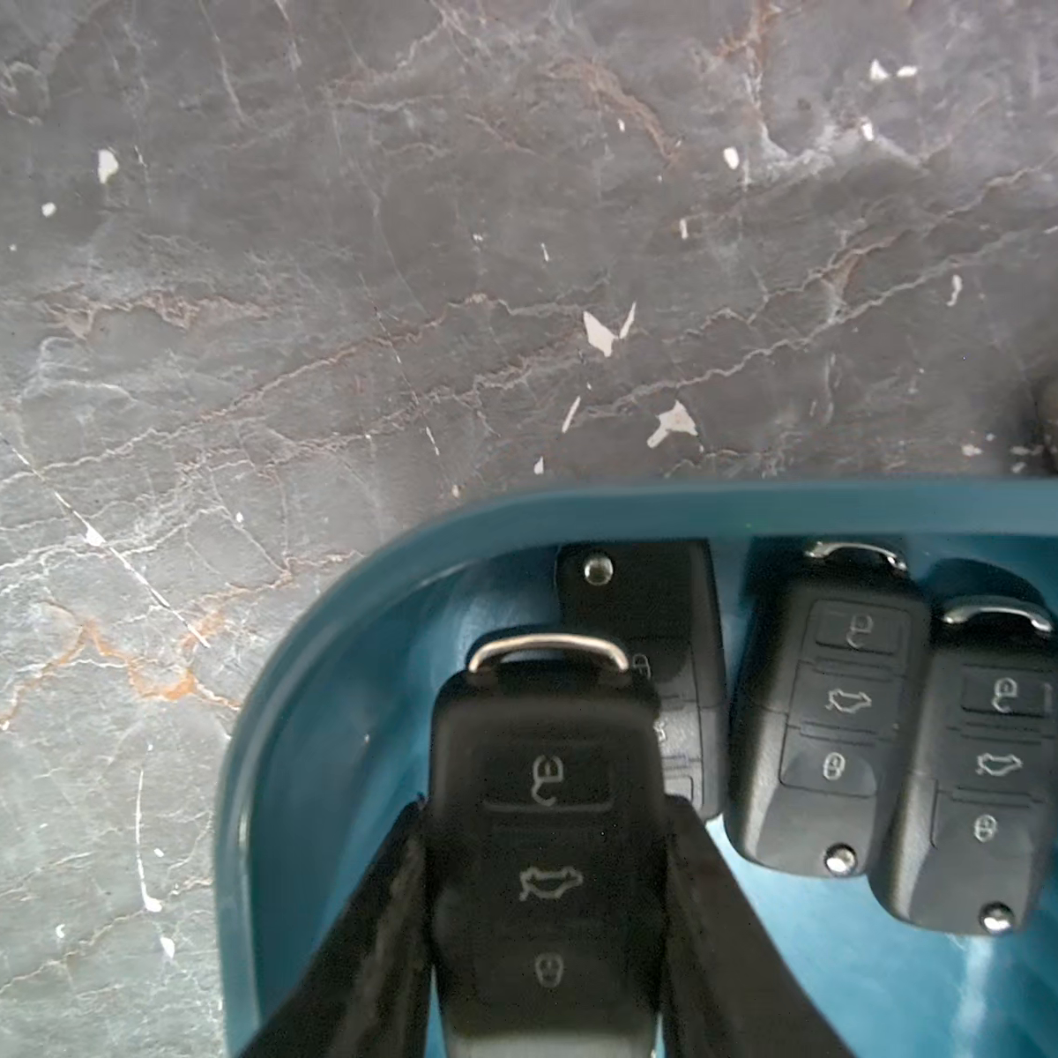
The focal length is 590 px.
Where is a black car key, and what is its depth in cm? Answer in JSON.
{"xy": [962, 875], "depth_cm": 12.0}
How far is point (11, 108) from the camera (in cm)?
12.5
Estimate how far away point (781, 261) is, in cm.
12.6
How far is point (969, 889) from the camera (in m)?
0.120
